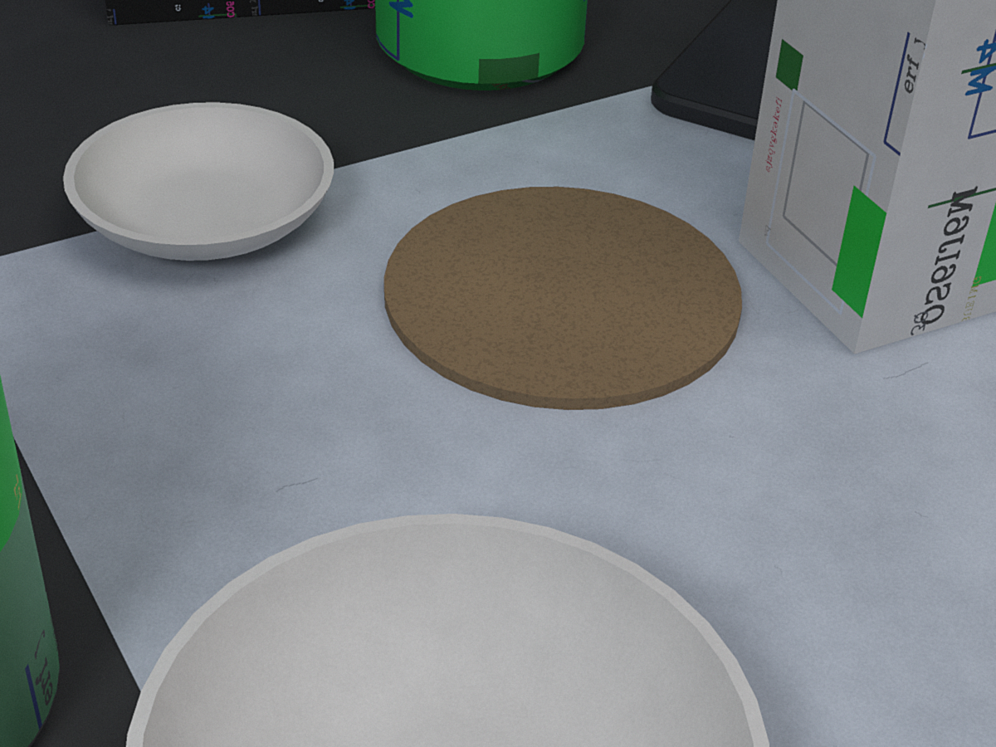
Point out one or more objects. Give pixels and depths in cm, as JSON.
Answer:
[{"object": "coaster", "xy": [562, 298], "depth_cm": 45.1}]

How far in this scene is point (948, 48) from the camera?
38.5 centimetres

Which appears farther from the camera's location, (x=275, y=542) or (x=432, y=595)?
(x=275, y=542)

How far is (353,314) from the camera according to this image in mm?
448

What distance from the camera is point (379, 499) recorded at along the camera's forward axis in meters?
0.391

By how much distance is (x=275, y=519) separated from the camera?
38.4cm

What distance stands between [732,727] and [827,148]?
0.184m

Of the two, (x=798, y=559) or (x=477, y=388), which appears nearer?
(x=798, y=559)

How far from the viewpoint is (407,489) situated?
0.394m

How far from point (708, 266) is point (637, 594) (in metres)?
0.161

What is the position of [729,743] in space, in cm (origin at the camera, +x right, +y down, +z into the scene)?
(4.5, 7.2, 30.6)

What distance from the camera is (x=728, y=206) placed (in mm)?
500

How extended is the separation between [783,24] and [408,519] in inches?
7.28

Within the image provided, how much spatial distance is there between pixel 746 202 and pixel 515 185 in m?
0.076

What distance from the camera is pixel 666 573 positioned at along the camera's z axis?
0.374 metres

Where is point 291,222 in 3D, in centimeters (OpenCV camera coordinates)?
(-5.9, -4.3, 45.3)

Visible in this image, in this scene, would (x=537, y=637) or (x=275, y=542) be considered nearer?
(x=537, y=637)

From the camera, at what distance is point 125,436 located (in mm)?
405
